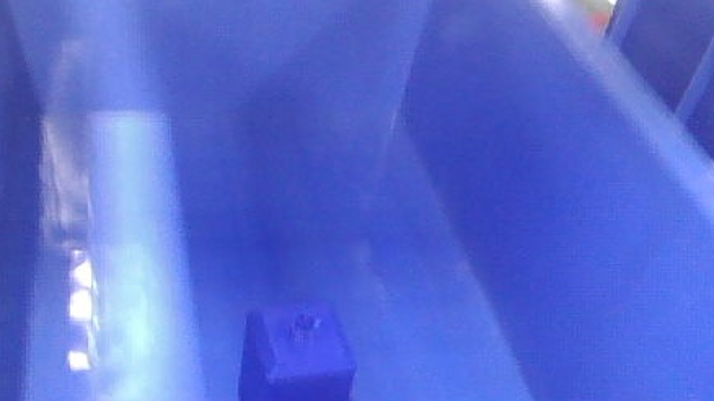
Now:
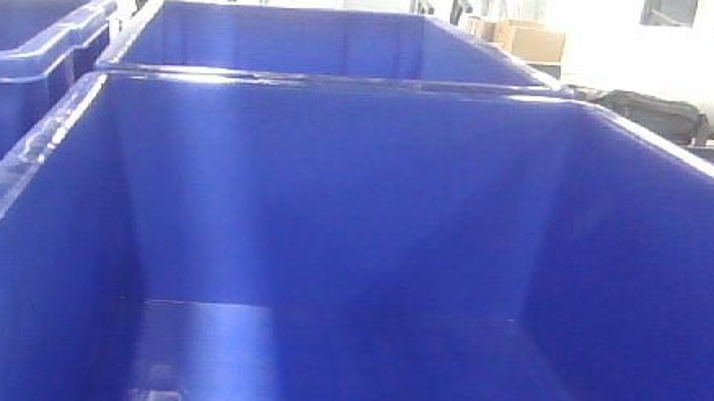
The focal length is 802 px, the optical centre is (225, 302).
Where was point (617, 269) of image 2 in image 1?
[477, 84]
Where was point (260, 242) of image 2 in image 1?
[149, 53]
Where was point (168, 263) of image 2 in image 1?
[60, 79]
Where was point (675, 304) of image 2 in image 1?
[519, 130]
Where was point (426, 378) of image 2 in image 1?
[310, 186]
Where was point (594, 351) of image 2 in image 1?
[454, 156]
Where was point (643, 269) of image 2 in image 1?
[497, 90]
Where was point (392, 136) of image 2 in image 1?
out of view
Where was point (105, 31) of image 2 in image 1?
out of view
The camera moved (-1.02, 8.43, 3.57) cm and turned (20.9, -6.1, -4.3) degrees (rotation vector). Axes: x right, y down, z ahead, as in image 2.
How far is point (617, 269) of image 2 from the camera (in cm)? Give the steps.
Match in image 1: (477, 84)
Lens distortion: small
Without the rotation = (477, 84) rotated by (-20.9, 6.1, 4.3) degrees = (572, 402)
Parallax in y = 402 − 269 = 133 px
Pixels from centre = 402 − 302 = 100 px
Depth = (focal length × move down − pixels from centre × move ahead) ÷ parallax = (802 × 8.43 − 100 × 3.57) ÷ 133 = (6760.86 − 357) ÷ 133 = 6403.86 ÷ 133 = 48.1 cm
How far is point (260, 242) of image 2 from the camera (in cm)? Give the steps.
Match in image 1: (149, 53)
Lens distortion: small
Without the rotation = (149, 53) rotated by (-20.9, 6.1, 4.3) degrees = (244, 352)
Parallax in y = 352 − 242 = 110 px
Pixels from centre = 352 − 302 = 50 px
Depth = (focal length × move down − pixels from centre × move ahead) ÷ parallax = (802 × 8.43 − 50 × 3.57) ÷ 110 = (6760.86 − 178.5) ÷ 110 = 6582.36 ÷ 110 = 59.8 cm
